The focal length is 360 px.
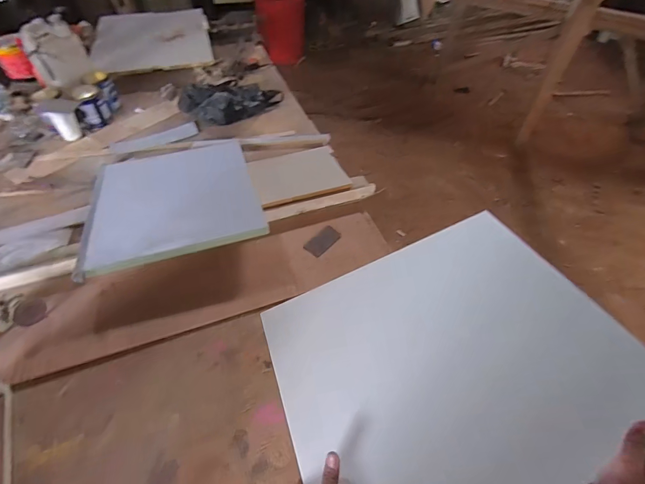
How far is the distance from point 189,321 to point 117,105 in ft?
3.594

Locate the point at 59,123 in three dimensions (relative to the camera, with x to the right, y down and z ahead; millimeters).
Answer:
(-959, -432, 1299)

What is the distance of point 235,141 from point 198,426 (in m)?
0.978

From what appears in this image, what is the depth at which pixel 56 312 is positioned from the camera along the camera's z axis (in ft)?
2.885

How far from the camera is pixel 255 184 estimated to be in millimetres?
1157

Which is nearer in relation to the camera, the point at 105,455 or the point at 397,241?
the point at 105,455

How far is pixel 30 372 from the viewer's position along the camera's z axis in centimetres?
79.2

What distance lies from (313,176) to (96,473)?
0.914 m

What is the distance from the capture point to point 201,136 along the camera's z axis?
1.401 meters

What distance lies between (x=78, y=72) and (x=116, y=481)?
4.812 ft

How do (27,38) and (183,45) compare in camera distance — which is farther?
(183,45)

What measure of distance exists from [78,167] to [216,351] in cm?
88.6

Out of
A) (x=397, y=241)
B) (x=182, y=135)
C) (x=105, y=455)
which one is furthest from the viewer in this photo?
(x=397, y=241)

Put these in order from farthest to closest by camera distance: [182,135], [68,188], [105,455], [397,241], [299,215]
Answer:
[397,241]
[182,135]
[68,188]
[299,215]
[105,455]

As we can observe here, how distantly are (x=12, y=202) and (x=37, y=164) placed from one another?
0.199m

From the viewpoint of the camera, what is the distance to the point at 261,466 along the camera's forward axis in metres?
0.691

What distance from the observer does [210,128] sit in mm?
1437

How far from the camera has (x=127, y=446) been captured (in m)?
0.710

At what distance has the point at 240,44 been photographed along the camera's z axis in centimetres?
192.2

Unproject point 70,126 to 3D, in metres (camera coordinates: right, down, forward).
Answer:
(-0.950, -0.437, 1.342)

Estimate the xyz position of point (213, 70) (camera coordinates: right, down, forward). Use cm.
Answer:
(-52.1, -82.2, 170.3)

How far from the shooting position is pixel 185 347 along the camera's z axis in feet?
2.764

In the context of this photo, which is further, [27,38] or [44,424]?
[27,38]
